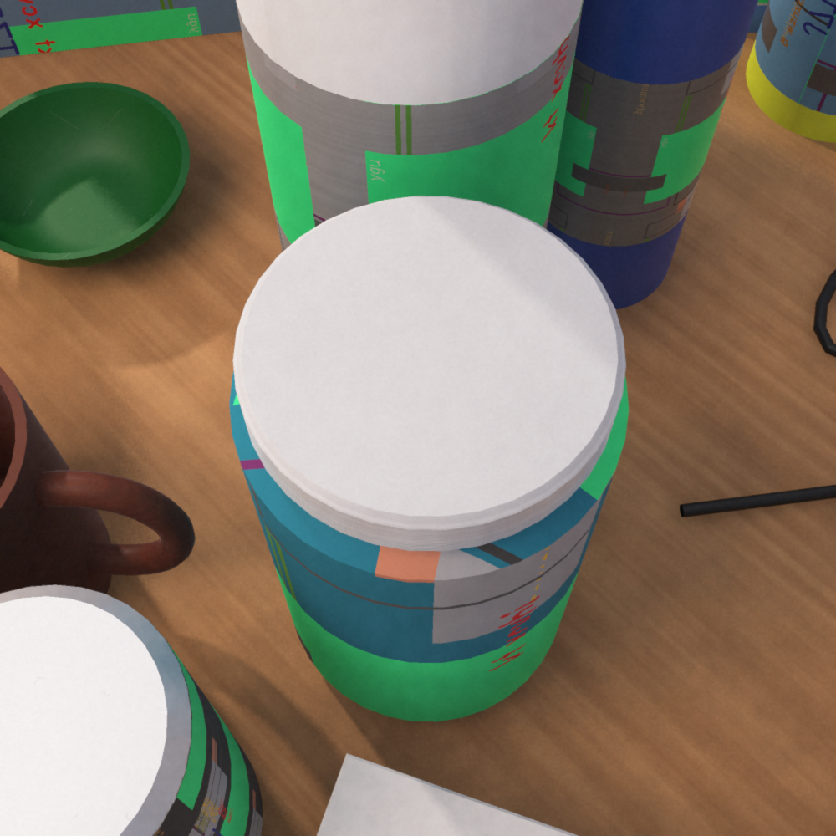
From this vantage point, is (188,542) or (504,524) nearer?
(504,524)

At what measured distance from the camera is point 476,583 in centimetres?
22.6

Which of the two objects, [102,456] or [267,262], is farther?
[267,262]

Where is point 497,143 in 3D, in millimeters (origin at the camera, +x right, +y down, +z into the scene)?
(20, -69, 271)

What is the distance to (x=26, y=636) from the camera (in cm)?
22.5

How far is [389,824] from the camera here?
272 millimetres

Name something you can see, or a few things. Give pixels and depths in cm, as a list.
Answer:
- jar (428, 444): 21.3 cm
- mug (73, 533): 32.1 cm

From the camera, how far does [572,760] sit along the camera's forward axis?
1.087 ft

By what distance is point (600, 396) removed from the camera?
21.8 cm

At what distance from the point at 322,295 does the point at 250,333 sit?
0.017m

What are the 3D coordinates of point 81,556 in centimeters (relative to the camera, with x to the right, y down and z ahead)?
(-10.3, 4.2, 33.0)

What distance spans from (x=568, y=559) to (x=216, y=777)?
95mm

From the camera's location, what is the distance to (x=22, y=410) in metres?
0.287

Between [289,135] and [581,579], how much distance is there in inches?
6.83

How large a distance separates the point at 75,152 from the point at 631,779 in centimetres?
31.9

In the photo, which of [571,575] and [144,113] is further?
[144,113]

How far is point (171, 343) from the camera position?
40.4cm

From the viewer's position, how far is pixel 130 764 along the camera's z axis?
0.213 m
